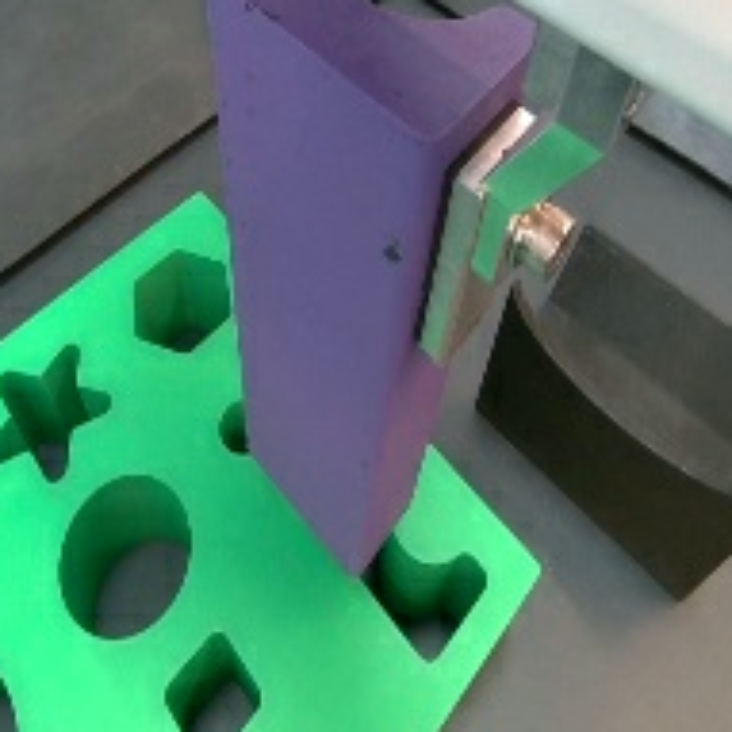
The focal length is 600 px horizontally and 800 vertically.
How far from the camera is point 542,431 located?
308mm

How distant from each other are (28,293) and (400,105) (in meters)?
0.322

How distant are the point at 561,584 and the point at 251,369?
181mm

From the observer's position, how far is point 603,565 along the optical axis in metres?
0.303

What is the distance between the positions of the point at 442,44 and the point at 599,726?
0.785 ft

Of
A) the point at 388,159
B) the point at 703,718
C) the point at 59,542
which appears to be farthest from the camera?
the point at 703,718

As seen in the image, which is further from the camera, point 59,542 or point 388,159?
point 59,542

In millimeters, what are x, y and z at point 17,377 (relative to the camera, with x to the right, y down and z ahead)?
(-164, 4, 267)

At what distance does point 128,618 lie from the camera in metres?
0.265

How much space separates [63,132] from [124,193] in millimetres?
48

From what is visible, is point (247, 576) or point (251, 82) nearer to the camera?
point (251, 82)

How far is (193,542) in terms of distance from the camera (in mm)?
237

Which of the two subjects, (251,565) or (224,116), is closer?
(224,116)

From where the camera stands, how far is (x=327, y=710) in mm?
214

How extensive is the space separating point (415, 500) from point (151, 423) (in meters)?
0.118

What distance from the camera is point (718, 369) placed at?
1.104ft

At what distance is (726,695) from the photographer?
28.0 cm

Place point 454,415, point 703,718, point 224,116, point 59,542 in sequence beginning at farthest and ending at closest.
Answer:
point 454,415 > point 703,718 > point 59,542 > point 224,116

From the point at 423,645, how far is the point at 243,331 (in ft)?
0.492

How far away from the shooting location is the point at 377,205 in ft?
0.381

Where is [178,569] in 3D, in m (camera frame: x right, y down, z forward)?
(-0.088, 0.072, 0.277)

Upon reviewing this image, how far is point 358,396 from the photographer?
15.6cm

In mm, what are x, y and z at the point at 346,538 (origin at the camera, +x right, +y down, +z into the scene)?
(-7, 44, 205)
